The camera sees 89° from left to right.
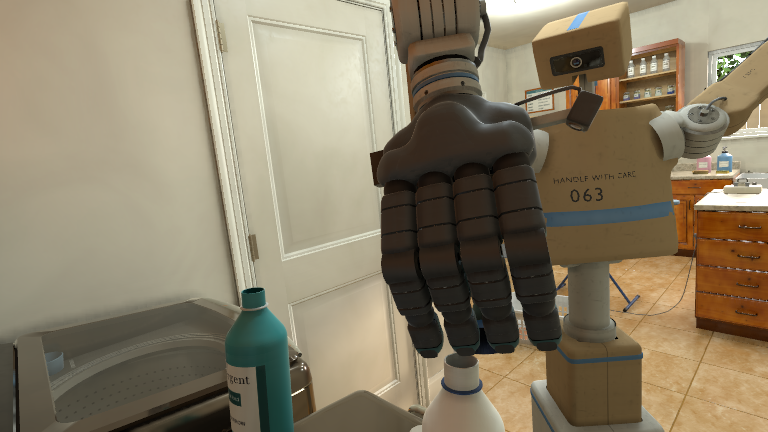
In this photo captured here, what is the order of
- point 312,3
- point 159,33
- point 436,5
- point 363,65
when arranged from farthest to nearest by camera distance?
point 363,65 → point 312,3 → point 159,33 → point 436,5

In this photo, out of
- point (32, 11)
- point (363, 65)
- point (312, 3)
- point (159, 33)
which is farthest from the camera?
point (363, 65)

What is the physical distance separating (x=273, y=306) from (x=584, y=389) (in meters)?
1.096

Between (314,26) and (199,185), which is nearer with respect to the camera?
(199,185)

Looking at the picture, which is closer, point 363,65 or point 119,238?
point 119,238

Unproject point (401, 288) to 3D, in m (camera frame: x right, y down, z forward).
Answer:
(0.012, 0.051, 0.279)

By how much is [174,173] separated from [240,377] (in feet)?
3.283

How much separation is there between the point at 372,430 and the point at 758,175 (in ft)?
17.470

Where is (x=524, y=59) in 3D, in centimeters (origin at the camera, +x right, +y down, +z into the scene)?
(206.1, -229.6, 577.8)

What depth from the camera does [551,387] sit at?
1128mm

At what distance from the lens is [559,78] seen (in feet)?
3.019

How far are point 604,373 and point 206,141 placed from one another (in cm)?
137.7

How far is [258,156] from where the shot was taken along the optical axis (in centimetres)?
148.1

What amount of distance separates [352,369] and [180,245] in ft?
3.204

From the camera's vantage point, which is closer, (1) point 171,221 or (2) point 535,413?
(2) point 535,413

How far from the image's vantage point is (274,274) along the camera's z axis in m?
1.547

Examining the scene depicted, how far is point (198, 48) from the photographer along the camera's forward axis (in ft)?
4.290

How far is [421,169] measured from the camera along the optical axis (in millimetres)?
292

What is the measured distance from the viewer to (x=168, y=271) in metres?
1.286

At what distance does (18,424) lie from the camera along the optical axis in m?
0.630

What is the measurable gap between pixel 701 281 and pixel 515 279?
3.193m

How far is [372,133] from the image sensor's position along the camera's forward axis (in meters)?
1.873

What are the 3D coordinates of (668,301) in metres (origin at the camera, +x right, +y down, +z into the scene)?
(2.361, 0.710, 3.269)
